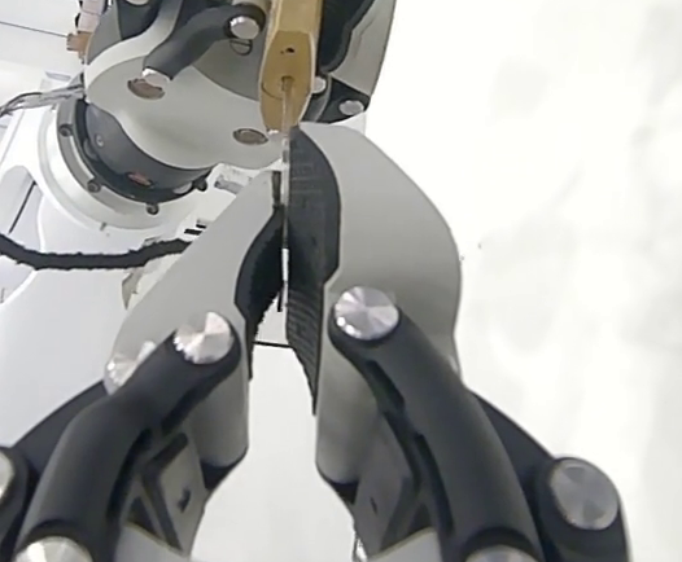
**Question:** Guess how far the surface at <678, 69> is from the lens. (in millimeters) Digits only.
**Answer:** 314

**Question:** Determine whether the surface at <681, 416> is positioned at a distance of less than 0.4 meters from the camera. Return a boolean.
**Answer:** true

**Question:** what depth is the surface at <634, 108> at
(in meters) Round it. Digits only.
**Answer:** 0.34

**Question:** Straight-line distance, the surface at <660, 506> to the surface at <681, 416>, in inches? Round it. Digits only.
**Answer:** 2

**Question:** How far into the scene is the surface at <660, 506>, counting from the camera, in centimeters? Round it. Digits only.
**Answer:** 33

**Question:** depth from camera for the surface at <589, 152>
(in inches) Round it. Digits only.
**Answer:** 15

